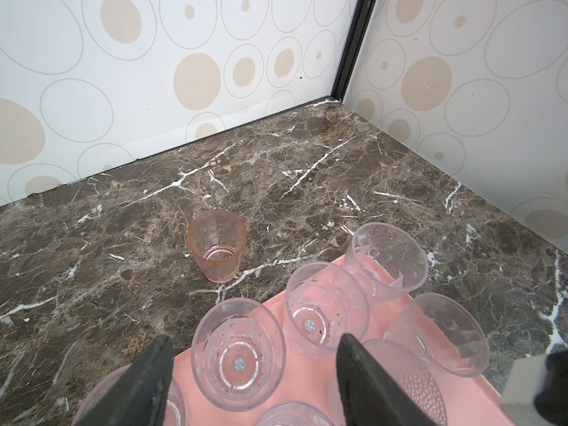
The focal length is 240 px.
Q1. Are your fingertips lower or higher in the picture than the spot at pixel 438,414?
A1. higher

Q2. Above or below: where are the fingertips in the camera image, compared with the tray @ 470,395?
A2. above

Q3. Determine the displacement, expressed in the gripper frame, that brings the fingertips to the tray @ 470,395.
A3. 0.249 m right / 0.208 m down / 0.092 m forward

